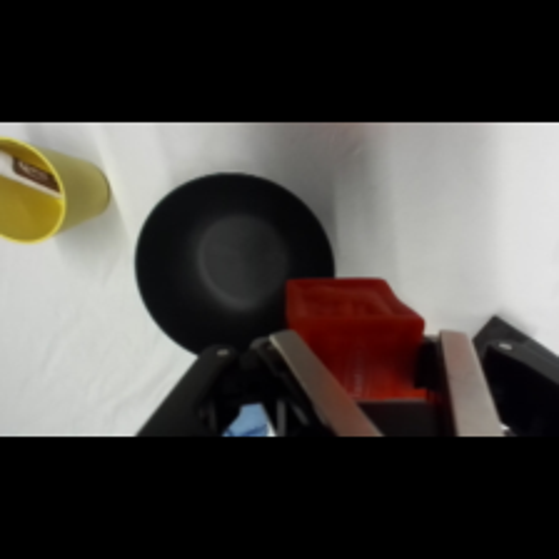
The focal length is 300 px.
The yellow cup at (81, 193) vs the round glossy black bowl at (225, 268): is the first one nearer the camera? -> Yes
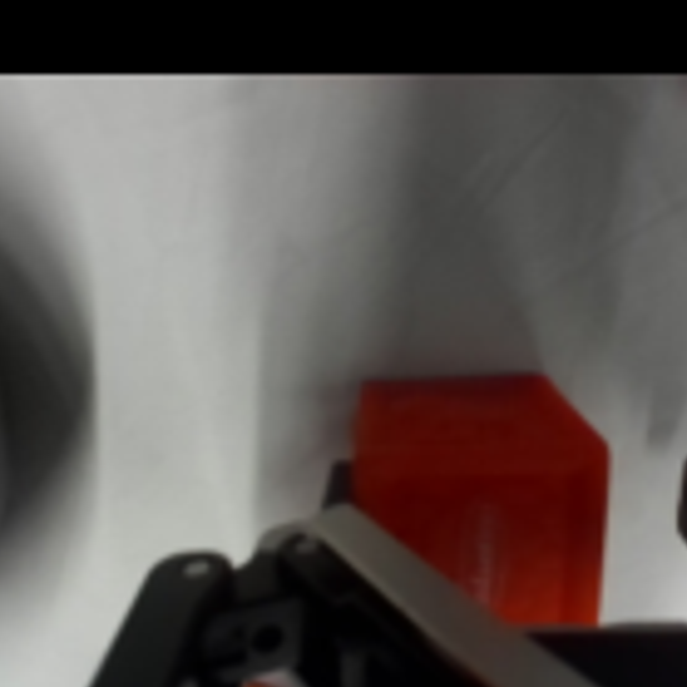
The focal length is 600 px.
The spot at (635, 363) vs the red cube at (476, 496): is the first one nearer the camera? -> No
